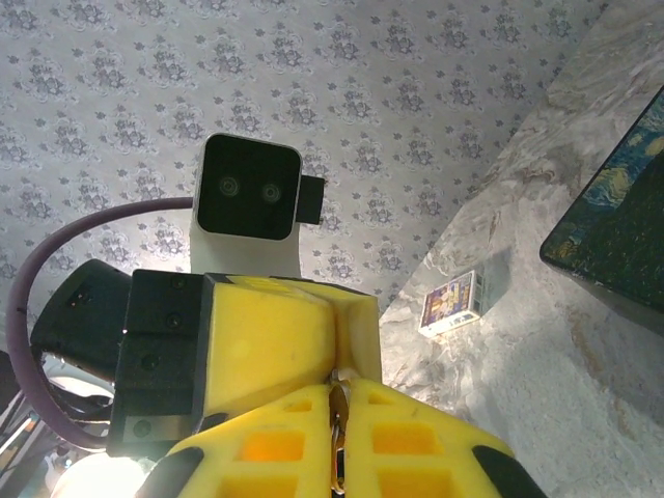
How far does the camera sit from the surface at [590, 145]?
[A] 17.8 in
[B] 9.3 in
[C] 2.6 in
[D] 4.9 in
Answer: [A] 17.8 in
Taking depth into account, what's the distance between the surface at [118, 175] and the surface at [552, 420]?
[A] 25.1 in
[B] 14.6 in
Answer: [A] 25.1 in
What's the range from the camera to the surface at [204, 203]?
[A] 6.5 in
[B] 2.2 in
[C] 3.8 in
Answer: [A] 6.5 in
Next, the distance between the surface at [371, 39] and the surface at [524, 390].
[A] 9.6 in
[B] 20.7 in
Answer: [B] 20.7 in
